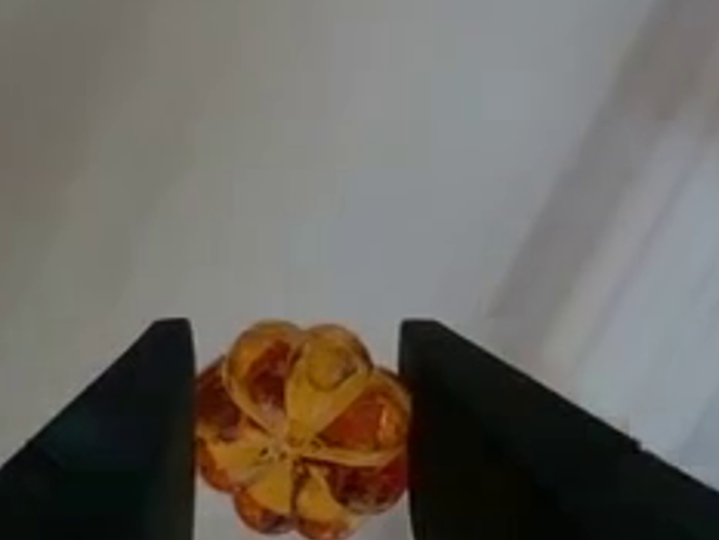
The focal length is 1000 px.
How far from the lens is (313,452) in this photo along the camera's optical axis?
98mm

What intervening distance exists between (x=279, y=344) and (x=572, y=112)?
120 millimetres

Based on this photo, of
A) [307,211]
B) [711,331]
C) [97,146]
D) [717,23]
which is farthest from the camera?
[711,331]

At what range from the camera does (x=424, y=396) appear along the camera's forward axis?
93 millimetres

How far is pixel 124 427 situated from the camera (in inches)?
3.03

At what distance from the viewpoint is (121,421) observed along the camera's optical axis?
7.8 centimetres

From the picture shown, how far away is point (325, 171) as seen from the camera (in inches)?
6.27

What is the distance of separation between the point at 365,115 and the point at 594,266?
0.098 metres

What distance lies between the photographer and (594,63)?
200 mm

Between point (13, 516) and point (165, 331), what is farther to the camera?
point (165, 331)

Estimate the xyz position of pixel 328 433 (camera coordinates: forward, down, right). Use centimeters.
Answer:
(9.8, 1.5, -0.3)

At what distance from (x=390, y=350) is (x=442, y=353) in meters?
0.099

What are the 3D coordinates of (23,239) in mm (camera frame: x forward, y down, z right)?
(124, -4, -43)

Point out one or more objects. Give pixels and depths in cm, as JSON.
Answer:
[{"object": "orange pumpkin", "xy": [300, 433], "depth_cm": 9.8}]

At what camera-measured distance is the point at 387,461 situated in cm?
10.0

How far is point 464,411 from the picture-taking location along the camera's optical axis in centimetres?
8.5

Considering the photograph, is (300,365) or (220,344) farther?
(220,344)

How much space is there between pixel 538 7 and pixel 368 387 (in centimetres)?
10.3
